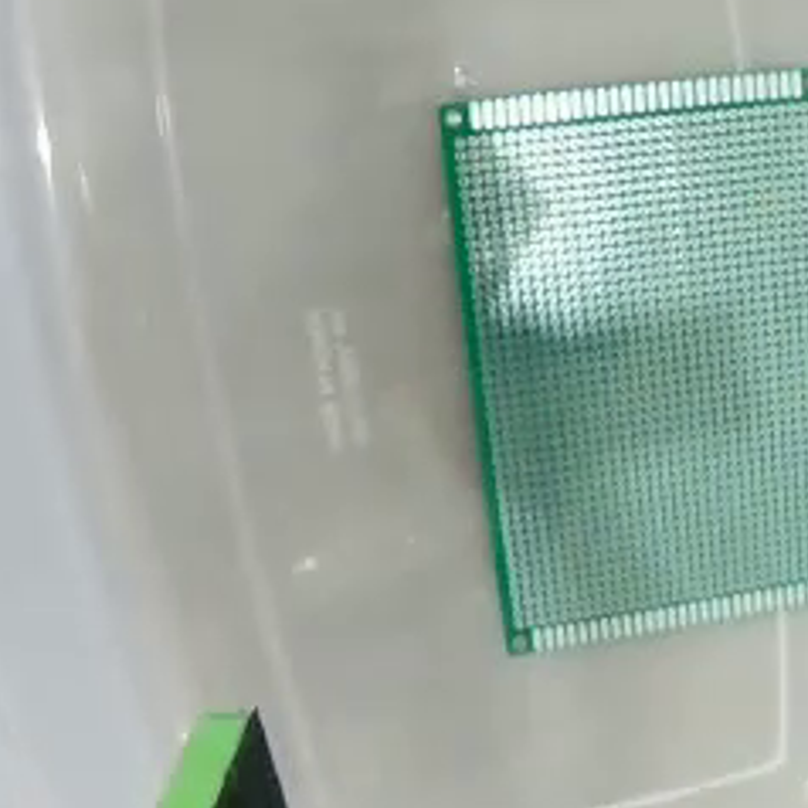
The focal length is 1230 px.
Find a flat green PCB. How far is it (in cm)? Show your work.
Pixel: (646, 364)
Endpoints: (631, 86), (695, 622)
Apparent span = √((695 - 631)² + (622 - 86)²) = 540 px
Real span ≈ 11.9 cm
Distance from the camera = focal length × real span / apparent span = 1230 × 11.9 / 540 = 27.1 cm
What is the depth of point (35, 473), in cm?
24.0
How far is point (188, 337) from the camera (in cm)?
23.9
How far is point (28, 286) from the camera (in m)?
0.231
